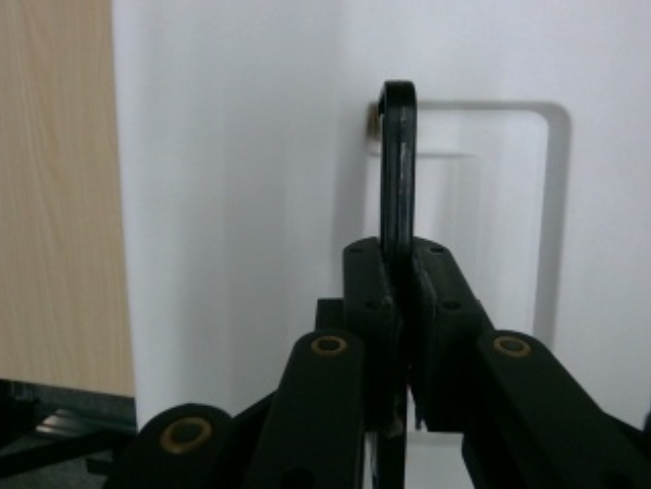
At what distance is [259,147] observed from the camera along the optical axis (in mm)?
125

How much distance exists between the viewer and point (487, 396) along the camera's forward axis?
0.07 metres

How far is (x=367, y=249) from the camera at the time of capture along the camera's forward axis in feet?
0.34

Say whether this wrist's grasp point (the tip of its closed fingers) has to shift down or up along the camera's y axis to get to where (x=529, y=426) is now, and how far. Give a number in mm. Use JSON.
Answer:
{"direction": "down", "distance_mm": 16}

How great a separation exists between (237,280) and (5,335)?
1.460 ft

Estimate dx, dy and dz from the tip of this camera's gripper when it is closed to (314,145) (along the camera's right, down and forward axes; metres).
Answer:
(-0.020, -0.034, 0.011)

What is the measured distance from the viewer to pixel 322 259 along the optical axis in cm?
13.1

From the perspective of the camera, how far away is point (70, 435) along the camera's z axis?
4.703 ft

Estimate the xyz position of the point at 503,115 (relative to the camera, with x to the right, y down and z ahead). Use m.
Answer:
(0.048, -0.034, 0.114)

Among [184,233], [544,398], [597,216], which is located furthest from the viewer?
[184,233]

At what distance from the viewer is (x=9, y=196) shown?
0.43 metres

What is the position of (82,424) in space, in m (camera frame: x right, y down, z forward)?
(-0.761, 0.566, 1.422)

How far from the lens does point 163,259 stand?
0.465ft

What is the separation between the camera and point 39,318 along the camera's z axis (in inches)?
17.59

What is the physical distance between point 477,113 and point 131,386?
428 mm

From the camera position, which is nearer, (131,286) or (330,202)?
(330,202)

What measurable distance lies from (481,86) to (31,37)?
430 millimetres

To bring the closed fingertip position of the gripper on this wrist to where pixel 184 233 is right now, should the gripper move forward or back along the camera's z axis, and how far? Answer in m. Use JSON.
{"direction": "forward", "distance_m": 0.026}

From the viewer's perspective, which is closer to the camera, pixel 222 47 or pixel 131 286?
pixel 222 47

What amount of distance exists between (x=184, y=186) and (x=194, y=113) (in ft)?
0.07

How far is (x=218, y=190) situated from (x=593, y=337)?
11.5 centimetres

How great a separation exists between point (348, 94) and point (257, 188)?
37 mm

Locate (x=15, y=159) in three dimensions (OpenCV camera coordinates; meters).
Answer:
(-0.284, -0.078, 0.418)

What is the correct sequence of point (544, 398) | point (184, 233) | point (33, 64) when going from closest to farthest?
point (544, 398), point (184, 233), point (33, 64)

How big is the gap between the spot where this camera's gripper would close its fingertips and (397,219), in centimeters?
2.2

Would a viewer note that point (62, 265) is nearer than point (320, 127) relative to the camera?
No

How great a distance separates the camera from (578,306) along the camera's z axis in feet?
0.38
